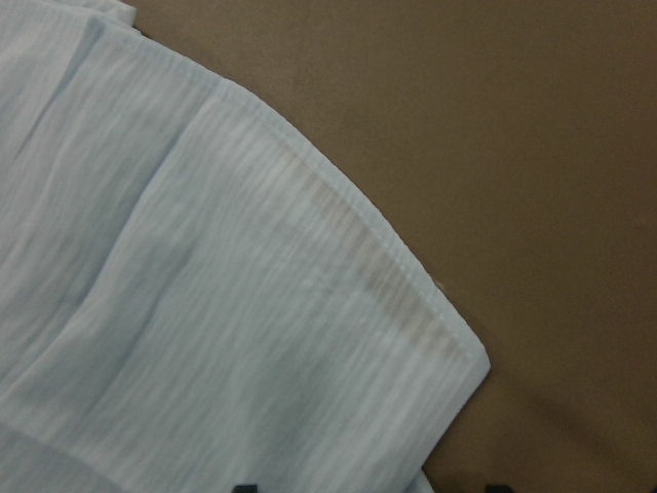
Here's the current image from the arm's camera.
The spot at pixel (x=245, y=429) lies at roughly 6.3in from the camera.
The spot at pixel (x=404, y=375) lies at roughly 6.3in from the camera.
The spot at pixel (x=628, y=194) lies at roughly 6.5in from the camera.
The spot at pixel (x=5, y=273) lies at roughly 7.4in from the camera.
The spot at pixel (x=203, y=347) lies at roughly 6.7in from the camera.
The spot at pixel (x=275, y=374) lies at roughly 6.4in from the camera.
